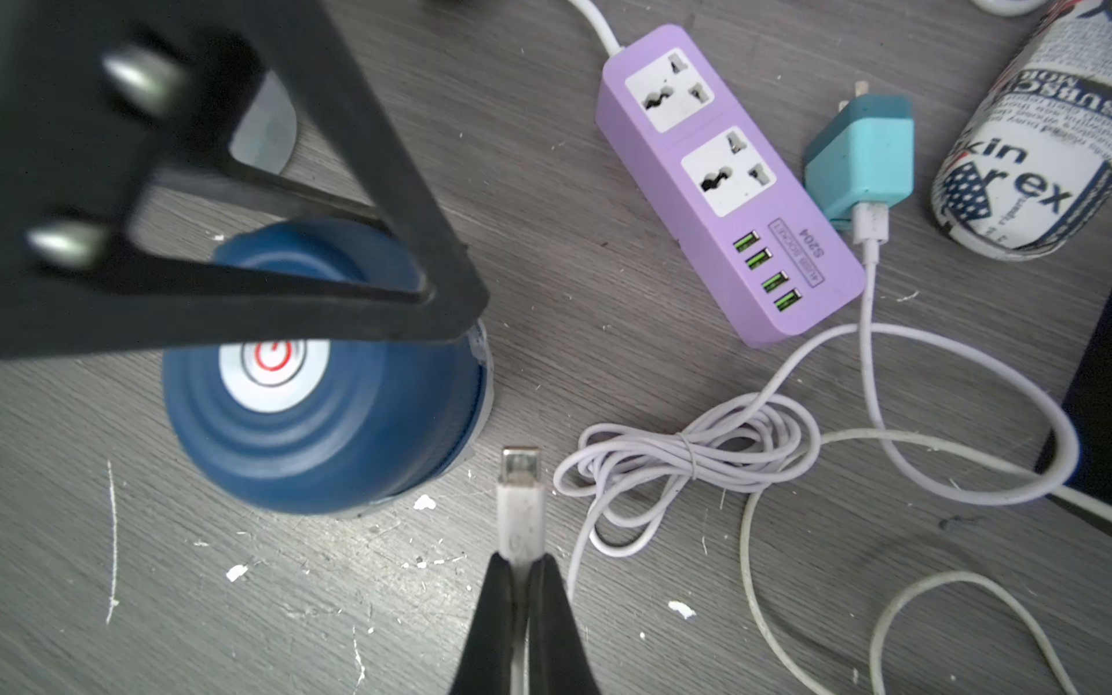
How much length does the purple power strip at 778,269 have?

155 millimeters

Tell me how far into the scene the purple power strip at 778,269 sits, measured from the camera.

175 millimeters

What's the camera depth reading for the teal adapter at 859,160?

169 millimeters

